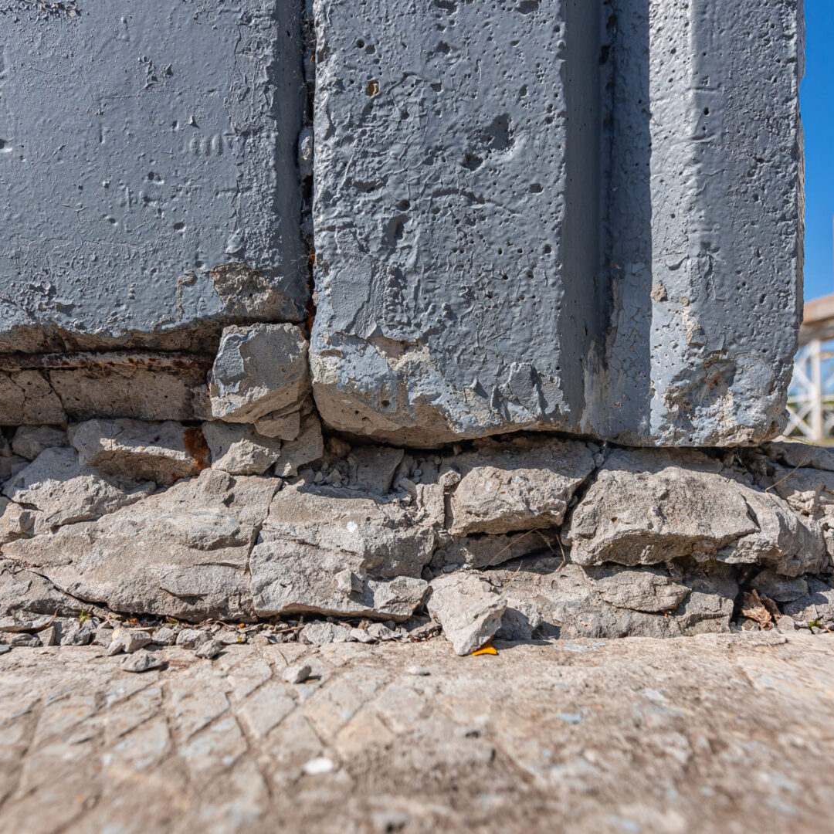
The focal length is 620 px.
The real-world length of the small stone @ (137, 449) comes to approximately 8 centimeters.
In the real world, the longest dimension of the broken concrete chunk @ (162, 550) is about 15 centimeters.
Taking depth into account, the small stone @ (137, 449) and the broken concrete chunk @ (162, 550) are 7 centimeters apart.
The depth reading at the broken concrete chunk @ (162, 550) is 38 centimeters.
